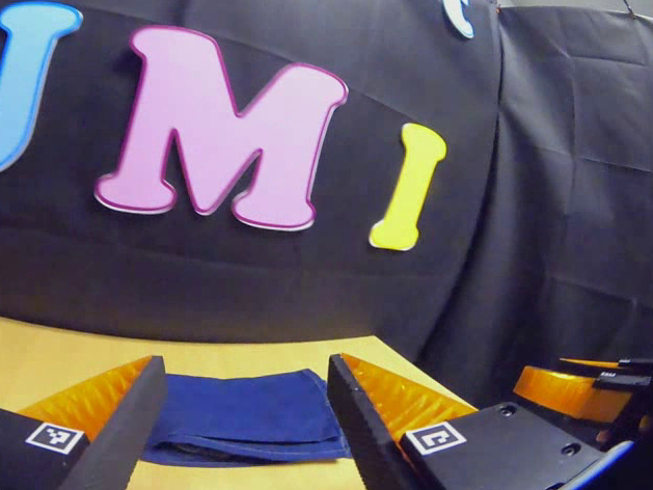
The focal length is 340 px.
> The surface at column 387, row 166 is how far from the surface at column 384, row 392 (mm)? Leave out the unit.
516
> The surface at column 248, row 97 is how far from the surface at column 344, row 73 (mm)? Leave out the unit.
166
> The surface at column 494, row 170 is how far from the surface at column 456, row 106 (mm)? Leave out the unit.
243
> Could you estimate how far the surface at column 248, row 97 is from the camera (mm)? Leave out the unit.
383
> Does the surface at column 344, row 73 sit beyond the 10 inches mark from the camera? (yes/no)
Yes
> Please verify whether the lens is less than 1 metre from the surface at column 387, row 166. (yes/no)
Yes
